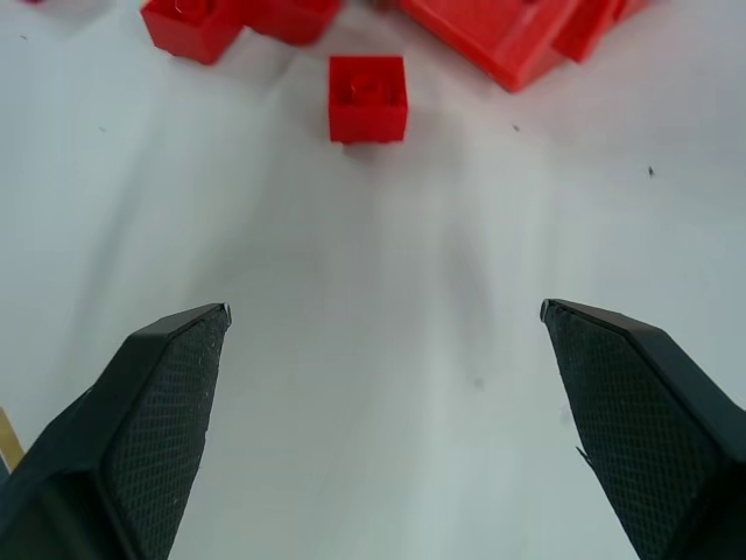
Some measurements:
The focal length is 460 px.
Input: Is the red block @ (x=368, y=105) small enough across to fit a 5 cm opening? Answer in JSON.
Output: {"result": true}
Input: Find the distance between the red block @ (x=368, y=105) and the camera. Use cm. Answer in JSON.
Output: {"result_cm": 18.1}
